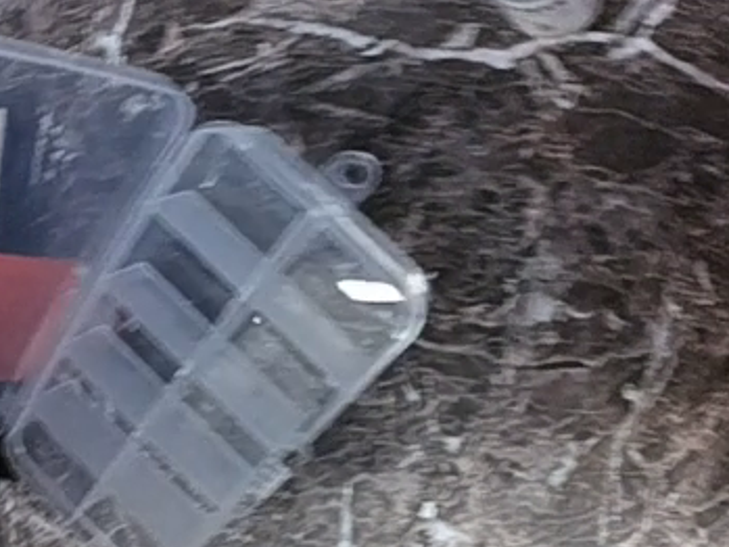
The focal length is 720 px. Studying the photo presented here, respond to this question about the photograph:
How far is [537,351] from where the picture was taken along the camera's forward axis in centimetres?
21.8

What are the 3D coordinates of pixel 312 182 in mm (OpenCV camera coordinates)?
(-11, -19, 149)

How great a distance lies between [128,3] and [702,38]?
0.840ft

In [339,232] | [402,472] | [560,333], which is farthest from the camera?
[402,472]

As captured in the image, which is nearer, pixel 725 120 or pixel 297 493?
pixel 725 120

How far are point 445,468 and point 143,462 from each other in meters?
0.099

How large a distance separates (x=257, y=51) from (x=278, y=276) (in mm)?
155

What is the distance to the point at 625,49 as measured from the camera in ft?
0.696

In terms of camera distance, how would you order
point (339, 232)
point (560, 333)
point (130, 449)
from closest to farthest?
point (339, 232) → point (130, 449) → point (560, 333)

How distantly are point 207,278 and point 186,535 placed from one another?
7.8 cm

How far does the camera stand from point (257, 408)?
0.548 ft

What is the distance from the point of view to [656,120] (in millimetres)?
206

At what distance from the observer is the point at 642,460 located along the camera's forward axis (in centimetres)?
20.0

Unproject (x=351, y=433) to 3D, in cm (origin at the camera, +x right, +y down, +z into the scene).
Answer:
(-0.4, 5.6, 24.6)

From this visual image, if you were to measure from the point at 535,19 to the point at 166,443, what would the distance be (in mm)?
164

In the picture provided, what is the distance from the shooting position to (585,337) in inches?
8.33

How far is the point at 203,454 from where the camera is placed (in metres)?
0.176

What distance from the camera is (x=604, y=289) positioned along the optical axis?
0.690 feet

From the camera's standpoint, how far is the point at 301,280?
15.4cm

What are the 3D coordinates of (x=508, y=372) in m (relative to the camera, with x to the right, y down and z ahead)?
(0.046, 0.031, 0.222)

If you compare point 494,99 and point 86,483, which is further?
point 494,99

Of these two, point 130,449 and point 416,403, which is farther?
point 416,403

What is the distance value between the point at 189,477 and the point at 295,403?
0.139 feet
